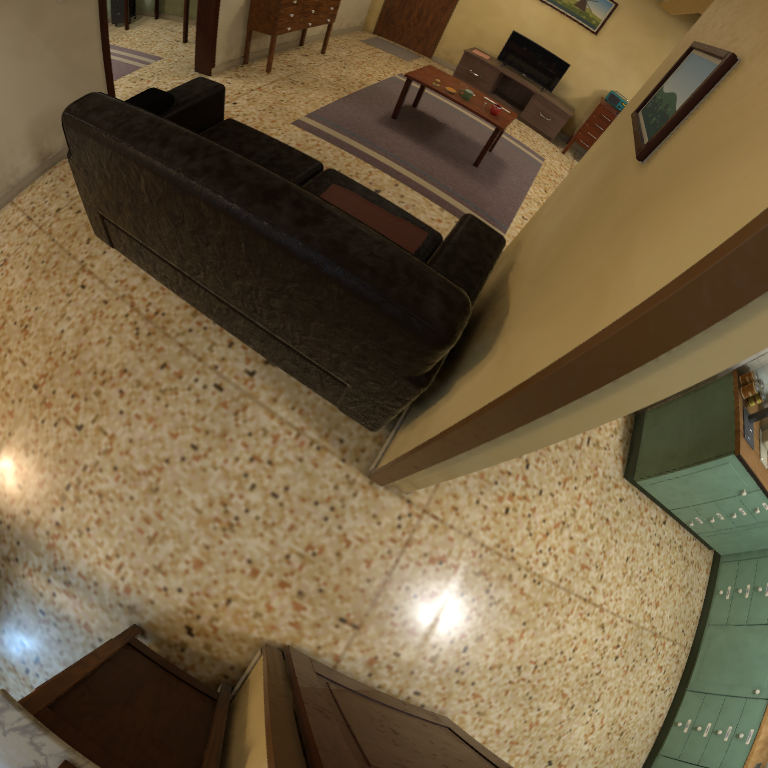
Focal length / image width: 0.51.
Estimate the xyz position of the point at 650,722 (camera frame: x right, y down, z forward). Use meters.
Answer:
(1.862, 2.365, 1.515)

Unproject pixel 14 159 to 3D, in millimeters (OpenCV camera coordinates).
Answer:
(-2344, -1424, 1367)

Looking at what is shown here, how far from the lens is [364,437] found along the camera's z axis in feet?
5.678

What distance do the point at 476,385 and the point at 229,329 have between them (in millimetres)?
1125

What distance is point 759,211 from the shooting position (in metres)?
0.255

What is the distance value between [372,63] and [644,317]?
438.7 cm

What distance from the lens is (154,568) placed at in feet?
4.116

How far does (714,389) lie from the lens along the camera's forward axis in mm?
1704

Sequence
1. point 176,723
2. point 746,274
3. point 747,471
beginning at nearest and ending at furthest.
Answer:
point 746,274 < point 176,723 < point 747,471

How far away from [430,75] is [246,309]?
267.3 centimetres

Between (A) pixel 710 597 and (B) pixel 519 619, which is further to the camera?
(A) pixel 710 597

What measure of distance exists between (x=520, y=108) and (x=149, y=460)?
16.194 ft

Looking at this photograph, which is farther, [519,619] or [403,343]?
[519,619]

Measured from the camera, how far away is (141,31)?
8.503 ft

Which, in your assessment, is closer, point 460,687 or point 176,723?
point 176,723

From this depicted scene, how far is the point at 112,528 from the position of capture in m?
1.251

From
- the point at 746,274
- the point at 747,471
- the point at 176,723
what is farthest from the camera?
the point at 747,471

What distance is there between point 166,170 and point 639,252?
122.4cm

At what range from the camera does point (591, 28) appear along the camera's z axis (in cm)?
247.8

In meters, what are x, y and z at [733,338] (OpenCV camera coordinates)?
(0.482, -0.063, 0.383)

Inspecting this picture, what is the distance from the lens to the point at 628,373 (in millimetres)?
546

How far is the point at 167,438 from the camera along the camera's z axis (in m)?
1.462

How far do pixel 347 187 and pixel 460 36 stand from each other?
3.763 meters
